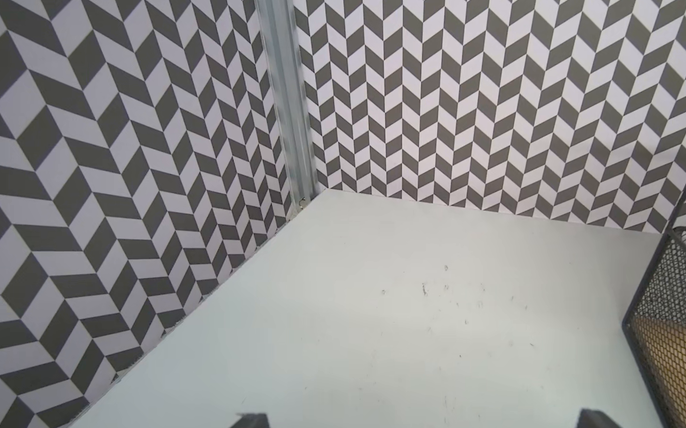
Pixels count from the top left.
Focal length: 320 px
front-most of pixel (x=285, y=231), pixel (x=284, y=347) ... pixel (x=284, y=347)
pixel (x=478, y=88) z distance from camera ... 40.5 centimeters
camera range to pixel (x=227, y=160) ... 42.2 centimeters
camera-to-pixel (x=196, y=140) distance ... 37.8 centimeters
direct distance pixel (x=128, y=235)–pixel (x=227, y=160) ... 13.6 centimeters
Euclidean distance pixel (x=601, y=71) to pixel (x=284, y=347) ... 44.5 centimeters
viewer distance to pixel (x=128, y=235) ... 32.3 centimeters
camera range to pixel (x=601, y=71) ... 34.4 centimeters
